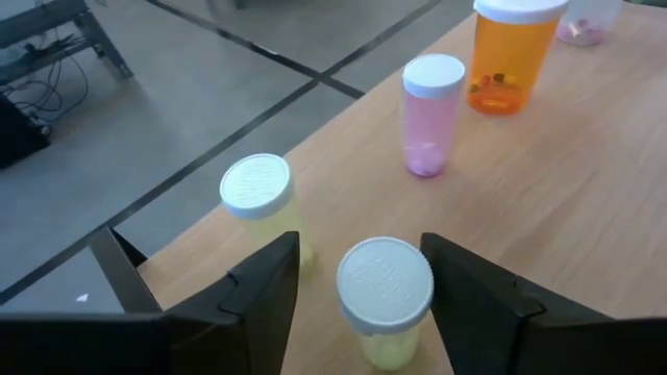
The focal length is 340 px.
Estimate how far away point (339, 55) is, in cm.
220.3
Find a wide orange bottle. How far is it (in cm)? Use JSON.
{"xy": [512, 49], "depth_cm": 18.2}
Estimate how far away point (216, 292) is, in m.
0.066
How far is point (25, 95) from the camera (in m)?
2.239
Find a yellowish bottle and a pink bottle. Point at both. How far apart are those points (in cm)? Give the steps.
Yellowish bottle: at (385, 300), depth ≈ 8.0 cm
Pink bottle: at (430, 113), depth ≈ 15.7 cm
Difference across the image ≈ 7.0 cm
Depth difference = 15.7 - 8.0 = 7.7 cm
Straight-line distance = √(difference across the image² + depth difference²) = √(7.0² + 7.7²) = 10.4 cm
